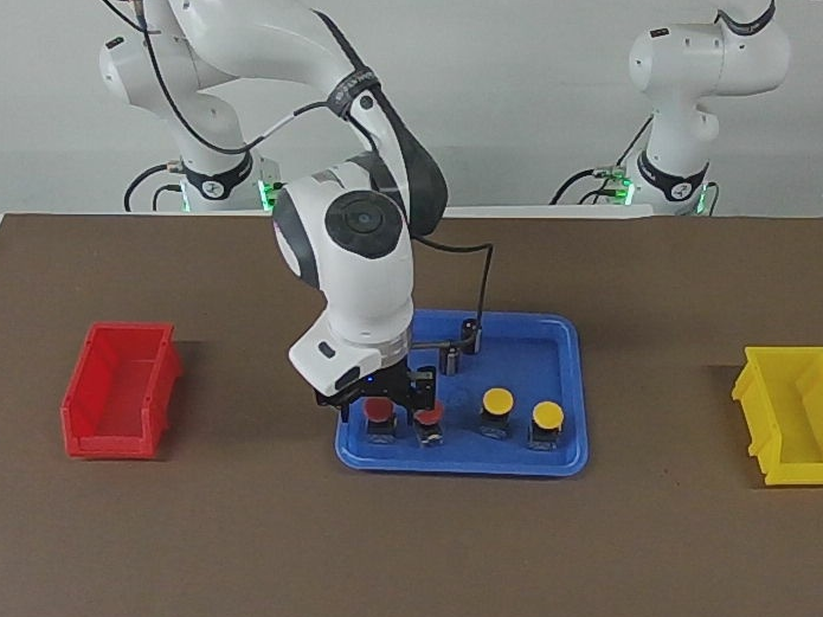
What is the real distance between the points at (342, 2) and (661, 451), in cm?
118.5
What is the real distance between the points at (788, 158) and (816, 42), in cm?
32.8
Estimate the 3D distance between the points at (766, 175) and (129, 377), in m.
1.746
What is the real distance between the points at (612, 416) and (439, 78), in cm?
106.3
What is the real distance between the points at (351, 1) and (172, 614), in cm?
129.0
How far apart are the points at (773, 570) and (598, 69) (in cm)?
126.3
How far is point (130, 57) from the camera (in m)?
1.057
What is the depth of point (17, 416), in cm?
100.2
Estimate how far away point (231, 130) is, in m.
1.223
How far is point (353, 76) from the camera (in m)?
0.741
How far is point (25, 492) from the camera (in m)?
0.941
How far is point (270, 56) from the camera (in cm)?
73.1
